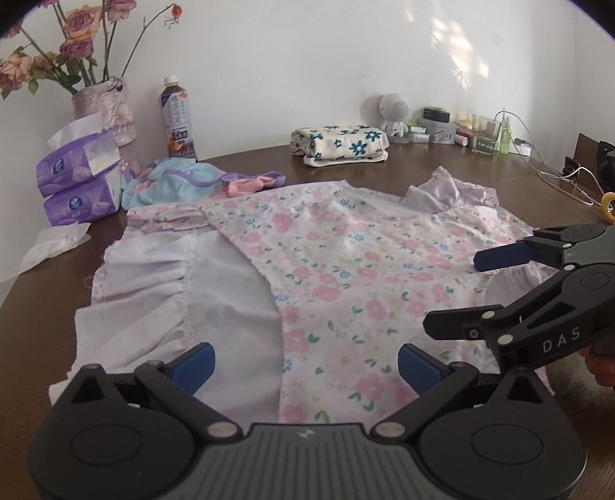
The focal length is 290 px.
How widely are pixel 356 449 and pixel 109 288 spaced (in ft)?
0.785

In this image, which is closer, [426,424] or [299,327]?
[426,424]

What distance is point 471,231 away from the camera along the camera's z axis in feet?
0.943

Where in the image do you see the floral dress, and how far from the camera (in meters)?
(346, 277), 0.237 meters

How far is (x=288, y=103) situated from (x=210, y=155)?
0.224 metres

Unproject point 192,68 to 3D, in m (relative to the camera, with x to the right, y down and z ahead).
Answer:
(-0.256, -0.462, 0.469)

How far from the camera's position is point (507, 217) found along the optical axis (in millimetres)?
321

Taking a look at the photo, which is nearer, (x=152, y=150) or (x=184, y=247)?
(x=184, y=247)

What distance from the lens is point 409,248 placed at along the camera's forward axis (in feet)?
0.891

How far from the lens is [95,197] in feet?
1.164

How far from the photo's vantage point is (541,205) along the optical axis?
1.245ft

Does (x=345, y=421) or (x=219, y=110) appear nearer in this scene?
(x=345, y=421)

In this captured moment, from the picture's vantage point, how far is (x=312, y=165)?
0.487 metres

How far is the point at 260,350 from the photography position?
18.0 centimetres

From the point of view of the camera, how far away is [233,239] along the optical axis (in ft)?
0.926

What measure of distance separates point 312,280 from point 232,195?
8.42 inches

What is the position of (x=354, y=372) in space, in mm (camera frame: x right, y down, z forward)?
(28, 56, 164)

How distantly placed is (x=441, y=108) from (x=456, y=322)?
79.4cm
